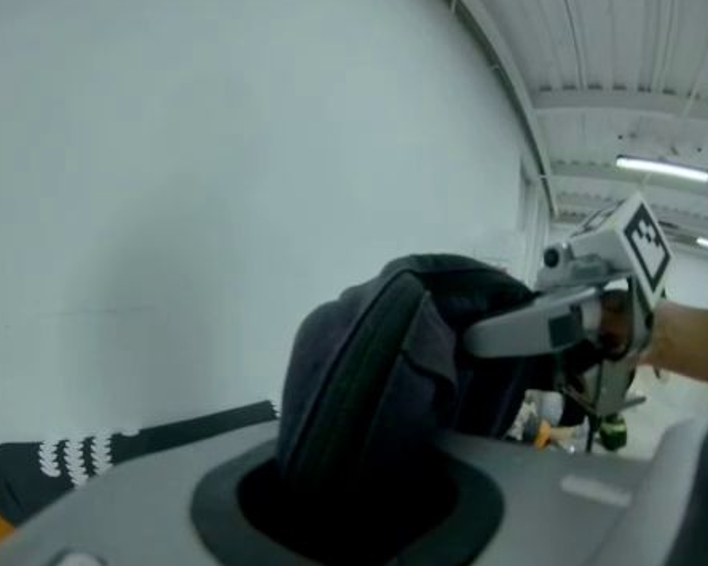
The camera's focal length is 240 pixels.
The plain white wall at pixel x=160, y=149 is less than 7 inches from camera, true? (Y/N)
N.

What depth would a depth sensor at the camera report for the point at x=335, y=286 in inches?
33.9 inches.

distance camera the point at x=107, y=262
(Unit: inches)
14.7 inches.

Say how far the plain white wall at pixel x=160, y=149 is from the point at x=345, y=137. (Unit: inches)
23.3 inches.

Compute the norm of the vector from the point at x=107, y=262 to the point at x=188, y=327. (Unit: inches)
10.0 inches.

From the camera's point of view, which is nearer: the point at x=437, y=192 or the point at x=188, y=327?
The point at x=188, y=327.

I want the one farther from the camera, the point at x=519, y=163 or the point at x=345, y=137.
The point at x=519, y=163.

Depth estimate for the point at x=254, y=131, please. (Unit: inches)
22.7 inches.

